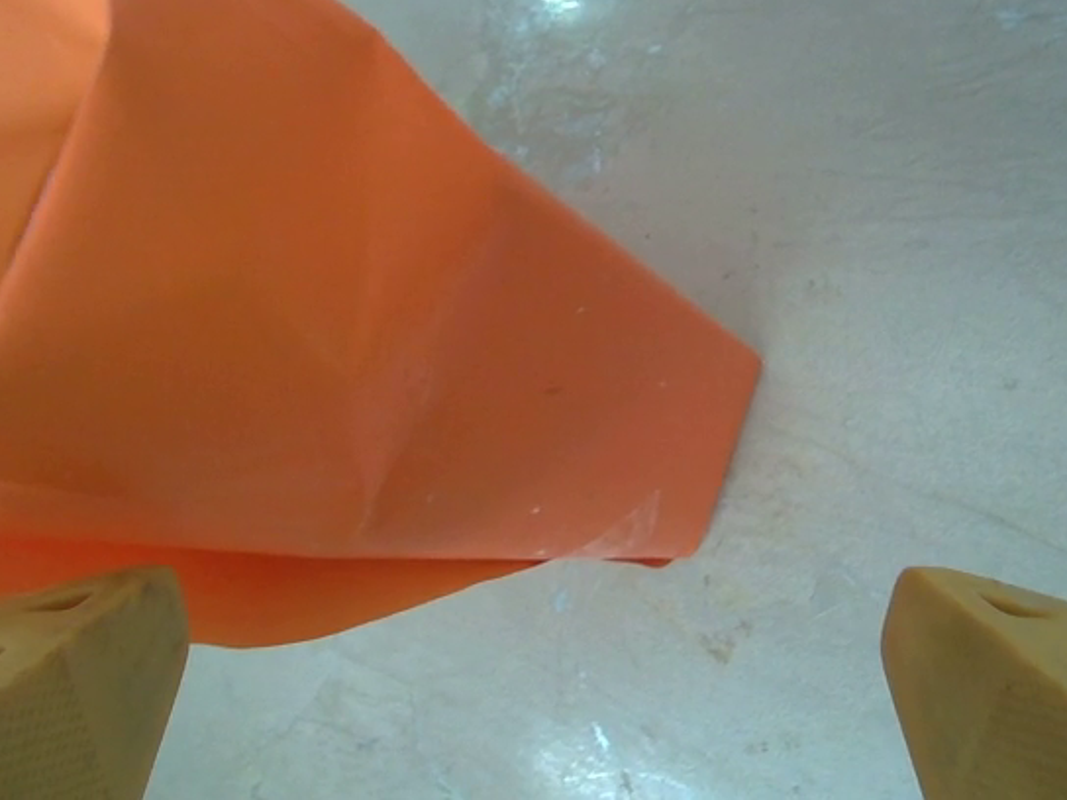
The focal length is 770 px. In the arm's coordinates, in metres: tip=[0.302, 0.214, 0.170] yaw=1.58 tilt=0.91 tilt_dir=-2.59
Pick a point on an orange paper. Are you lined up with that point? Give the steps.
Orange paper: at (252, 330)
Where the gripper would land if it went straight down: (846, 566)
Error right in the picture: about -0.024 m
Error up in the picture: about 0.032 m
Picture right, in the arm's axes = (cos(yaw), sin(yaw)) = (cos(1.58), sin(1.58)) = (-0.009, 1.000)
Picture up, in the arm's axes = (-sin(yaw), cos(yaw)) = (-1.000, -0.009)
Move = error right * picture right + error up * picture up = -0.024 * (-0.009, 1.000) + 0.032 * (-1.000, -0.009) = (-0.032, -0.024) m
New position = tip + move = (0.302, 0.214) + (-0.032, -0.024) = (0.270, 0.190) m
Distance to move = sqrt((-0.032)^2 + (-0.024)^2) = 0.040 m
Lined up (within 0.02 m)? 0.040 >= 0.02, so no
